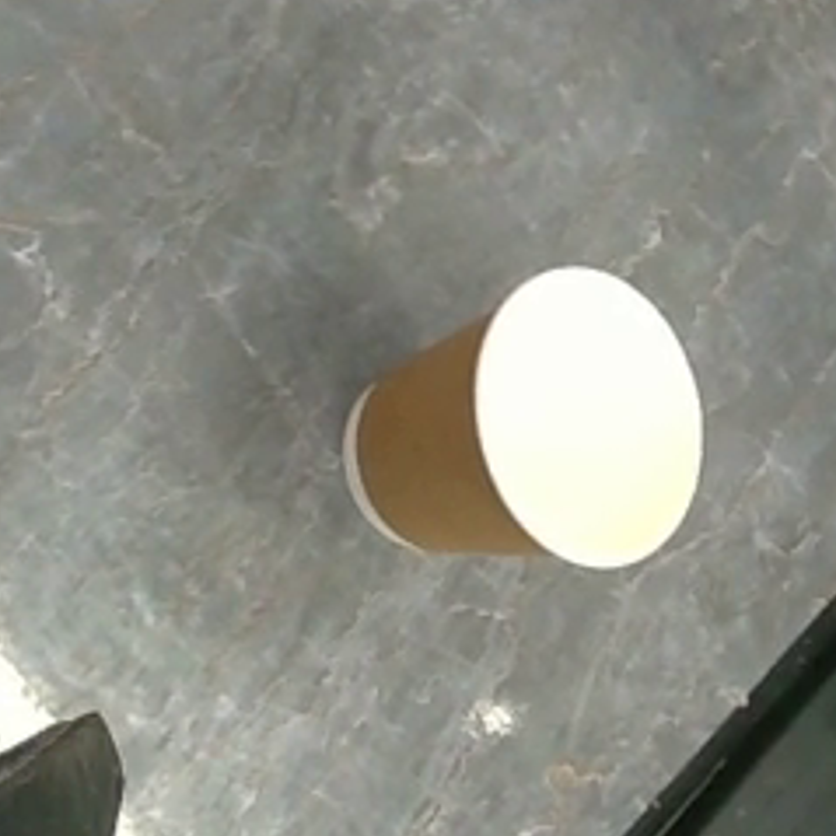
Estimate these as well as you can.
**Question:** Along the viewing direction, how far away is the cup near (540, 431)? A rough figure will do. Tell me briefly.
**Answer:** The camera sees the cup near (540, 431) at a depth of 39 centimeters.

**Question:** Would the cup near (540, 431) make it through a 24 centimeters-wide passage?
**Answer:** Yep

